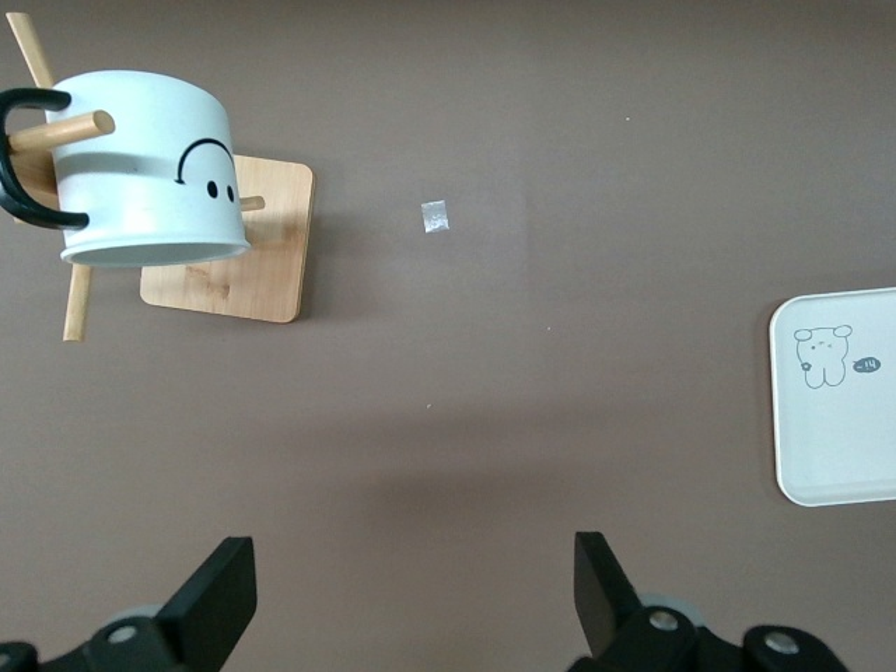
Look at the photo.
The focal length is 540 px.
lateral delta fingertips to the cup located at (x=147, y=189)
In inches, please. left 5.5 in
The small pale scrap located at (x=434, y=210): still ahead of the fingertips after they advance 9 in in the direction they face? yes
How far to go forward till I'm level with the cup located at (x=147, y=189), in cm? about 11.4 cm
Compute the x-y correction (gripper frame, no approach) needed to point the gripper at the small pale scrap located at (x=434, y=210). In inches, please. left 0.3 in, up 6.3 in
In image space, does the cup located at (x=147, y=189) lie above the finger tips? yes
